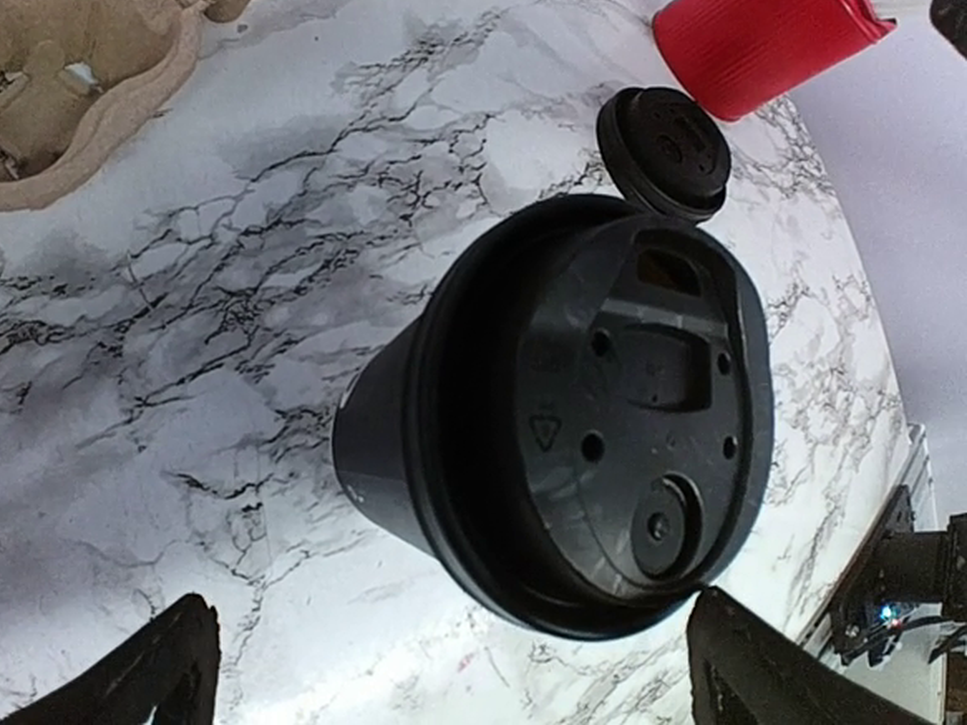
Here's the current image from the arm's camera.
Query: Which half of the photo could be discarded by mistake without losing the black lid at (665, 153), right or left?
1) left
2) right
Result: 1)
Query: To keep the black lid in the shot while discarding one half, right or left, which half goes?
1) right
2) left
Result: 2)
